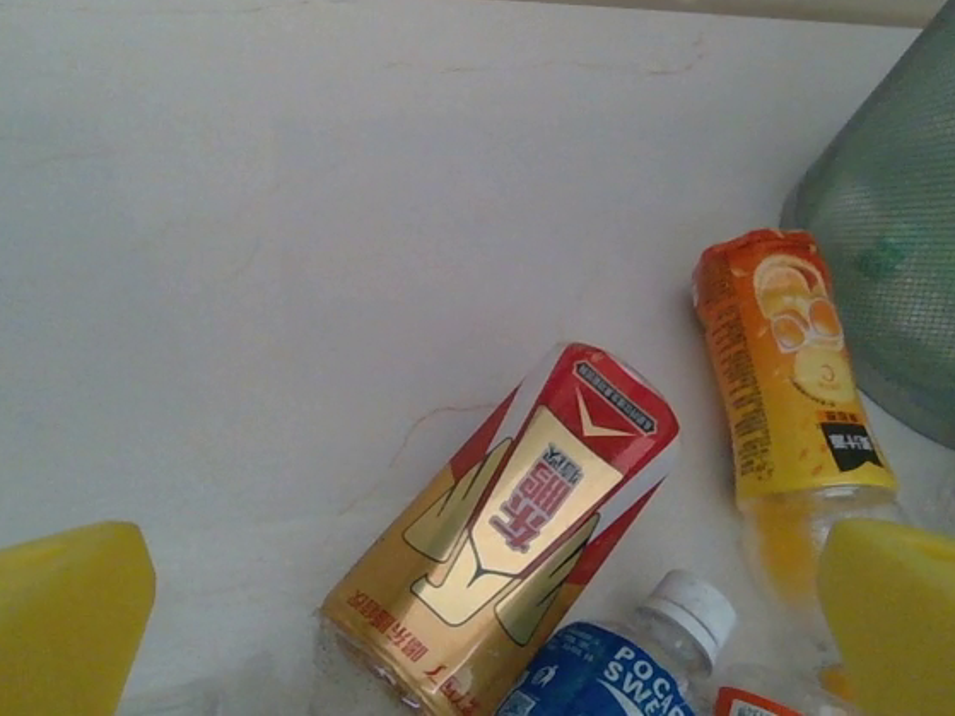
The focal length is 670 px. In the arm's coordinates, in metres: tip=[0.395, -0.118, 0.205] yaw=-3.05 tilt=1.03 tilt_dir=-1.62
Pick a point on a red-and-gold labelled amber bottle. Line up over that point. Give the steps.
Red-and-gold labelled amber bottle: at (516, 554)
Spot straight below the gripper: (390, 645)
Error right in the image ≈ 0.040 m
Error up in the image ≈ 0.027 m
Image right, in the arm's axes = (cos(yaw), sin(yaw)) = (cos(-3.05), sin(-3.05)) = (-0.996, -0.091)
Image up, in the arm's axes = (-sin(yaw), cos(yaw)) = (0.091, -0.996)
Move = error right × image right + error up × image up = 0.040 × (-0.996, -0.091) + 0.027 × (0.091, -0.996) = (-0.037, -0.031) m
Goal = tip + move = (0.395, -0.118) + (-0.037, -0.031) = (0.358, -0.149) m
Distance to move = √((-0.037)² + (-0.031)²) = 0.048 m
Lined up before moving (within 0.02 m)? 0.048 ≥ 0.02, so no
